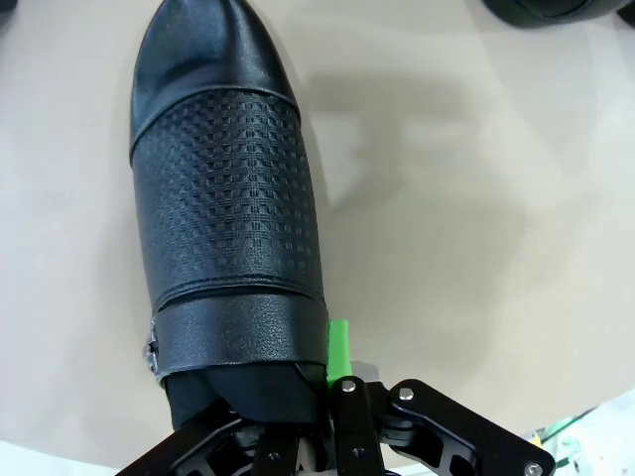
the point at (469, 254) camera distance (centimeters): 18.7
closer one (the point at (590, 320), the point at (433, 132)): point at (433, 132)
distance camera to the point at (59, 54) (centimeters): 15.6
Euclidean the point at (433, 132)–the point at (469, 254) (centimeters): 6.9
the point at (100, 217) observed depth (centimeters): 18.7
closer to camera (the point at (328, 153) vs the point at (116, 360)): point at (328, 153)
